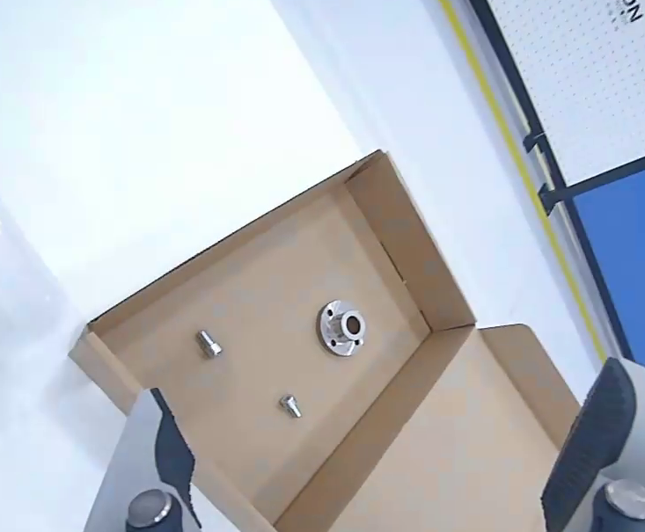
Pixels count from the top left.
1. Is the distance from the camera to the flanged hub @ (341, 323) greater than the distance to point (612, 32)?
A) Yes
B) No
B
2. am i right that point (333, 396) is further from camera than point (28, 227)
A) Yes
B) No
A
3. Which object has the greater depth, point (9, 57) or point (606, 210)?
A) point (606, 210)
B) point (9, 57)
A
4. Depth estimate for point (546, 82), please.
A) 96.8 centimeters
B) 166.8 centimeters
B
